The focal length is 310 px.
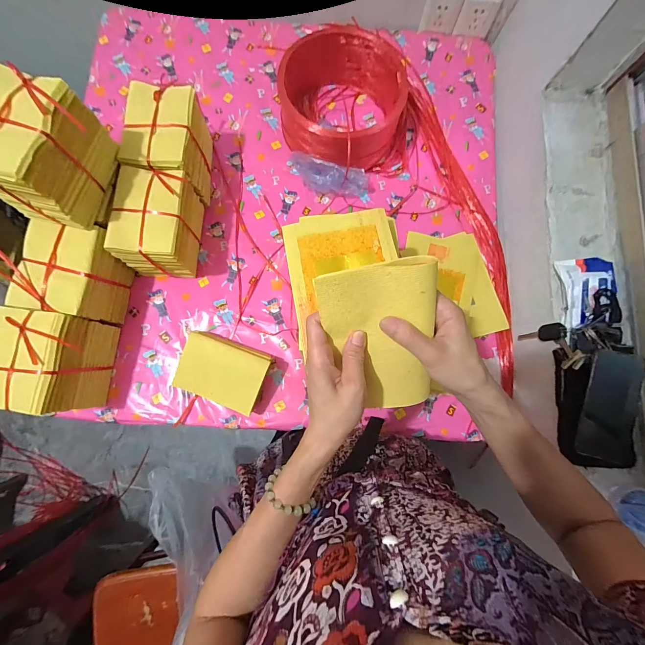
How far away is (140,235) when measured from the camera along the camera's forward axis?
53.6 centimetres

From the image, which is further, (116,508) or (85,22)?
(116,508)

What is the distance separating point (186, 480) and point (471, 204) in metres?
1.01

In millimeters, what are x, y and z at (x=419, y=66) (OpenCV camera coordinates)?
(245, -644, 773)

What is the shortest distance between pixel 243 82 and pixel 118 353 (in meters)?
0.70

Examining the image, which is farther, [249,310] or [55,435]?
[55,435]

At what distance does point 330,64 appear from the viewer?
2.269ft

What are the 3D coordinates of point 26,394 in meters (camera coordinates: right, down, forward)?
(-0.468, 0.114, 0.485)

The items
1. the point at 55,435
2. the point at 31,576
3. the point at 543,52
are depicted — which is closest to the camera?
the point at 543,52

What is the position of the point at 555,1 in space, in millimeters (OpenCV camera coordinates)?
(453, -625, 598)

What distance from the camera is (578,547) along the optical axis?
0.31m

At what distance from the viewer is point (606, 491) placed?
46.3 cm

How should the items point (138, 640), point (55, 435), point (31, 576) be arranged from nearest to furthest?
point (138, 640) < point (31, 576) < point (55, 435)

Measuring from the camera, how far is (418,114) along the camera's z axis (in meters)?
0.75

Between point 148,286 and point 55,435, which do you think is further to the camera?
point 55,435

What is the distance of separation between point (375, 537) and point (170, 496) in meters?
0.78

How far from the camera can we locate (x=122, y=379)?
0.63 m

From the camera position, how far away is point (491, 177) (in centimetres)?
74.6

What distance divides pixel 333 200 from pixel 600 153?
1.714 feet

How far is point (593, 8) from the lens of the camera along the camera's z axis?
20.30 inches

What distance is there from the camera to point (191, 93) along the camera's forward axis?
567mm

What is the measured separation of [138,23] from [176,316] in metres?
0.74

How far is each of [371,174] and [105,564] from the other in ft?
5.43
